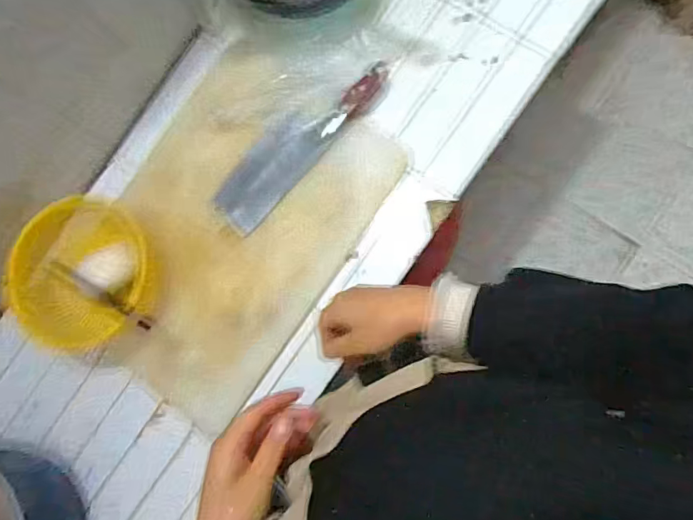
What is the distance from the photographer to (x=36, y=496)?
2.312ft

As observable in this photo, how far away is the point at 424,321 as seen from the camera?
398mm

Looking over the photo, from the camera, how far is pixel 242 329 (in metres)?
0.693

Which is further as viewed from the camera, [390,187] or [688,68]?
[688,68]

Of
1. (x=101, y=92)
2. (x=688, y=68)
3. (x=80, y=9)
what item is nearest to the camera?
(x=80, y=9)

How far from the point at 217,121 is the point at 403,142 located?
0.272 metres

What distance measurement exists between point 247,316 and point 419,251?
260 mm

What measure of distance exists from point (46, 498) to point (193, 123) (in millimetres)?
589

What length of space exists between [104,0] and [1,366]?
55.7cm

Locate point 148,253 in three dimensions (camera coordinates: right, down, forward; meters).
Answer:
(-0.278, -0.010, 0.682)

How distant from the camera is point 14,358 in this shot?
0.745 meters

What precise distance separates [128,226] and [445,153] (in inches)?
17.76

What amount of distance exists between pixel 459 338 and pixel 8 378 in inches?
28.16

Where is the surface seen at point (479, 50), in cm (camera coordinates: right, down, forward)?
(18.9, -29.7, 68.9)

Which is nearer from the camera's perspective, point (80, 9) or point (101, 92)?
point (80, 9)

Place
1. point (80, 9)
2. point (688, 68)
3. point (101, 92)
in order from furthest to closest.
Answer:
point (688, 68) > point (101, 92) > point (80, 9)

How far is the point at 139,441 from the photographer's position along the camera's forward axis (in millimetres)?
709

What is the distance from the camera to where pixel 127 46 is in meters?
0.681

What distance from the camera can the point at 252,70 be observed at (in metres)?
0.711

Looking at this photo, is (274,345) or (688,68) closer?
(274,345)

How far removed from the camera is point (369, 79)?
67.9 cm

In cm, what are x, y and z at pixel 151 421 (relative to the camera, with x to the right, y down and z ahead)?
(-28.5, 23.6, 71.3)

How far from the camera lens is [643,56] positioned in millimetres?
1314
